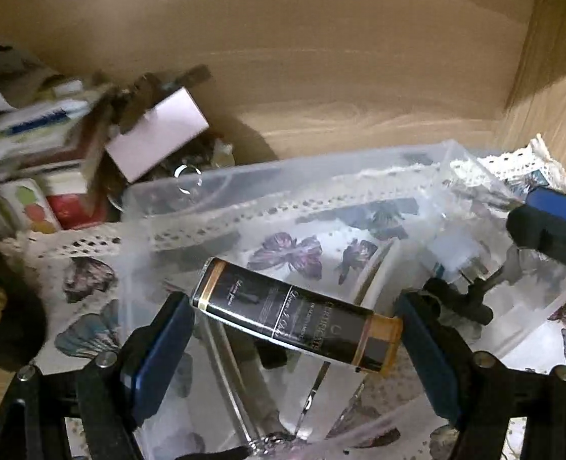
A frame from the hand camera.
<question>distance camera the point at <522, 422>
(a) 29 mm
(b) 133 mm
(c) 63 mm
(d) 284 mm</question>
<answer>(b) 133 mm</answer>
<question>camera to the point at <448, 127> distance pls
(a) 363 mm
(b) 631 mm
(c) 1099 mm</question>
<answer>(a) 363 mm</answer>
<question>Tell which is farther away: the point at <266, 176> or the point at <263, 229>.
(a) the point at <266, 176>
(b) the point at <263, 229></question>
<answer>(b) the point at <263, 229></answer>
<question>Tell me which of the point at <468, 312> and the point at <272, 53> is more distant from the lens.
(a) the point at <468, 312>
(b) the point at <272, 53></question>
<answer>(b) the point at <272, 53></answer>
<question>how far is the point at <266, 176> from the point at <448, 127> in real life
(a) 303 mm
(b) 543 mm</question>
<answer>(a) 303 mm</answer>
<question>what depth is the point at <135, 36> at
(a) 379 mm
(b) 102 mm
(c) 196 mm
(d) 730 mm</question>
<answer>(c) 196 mm</answer>
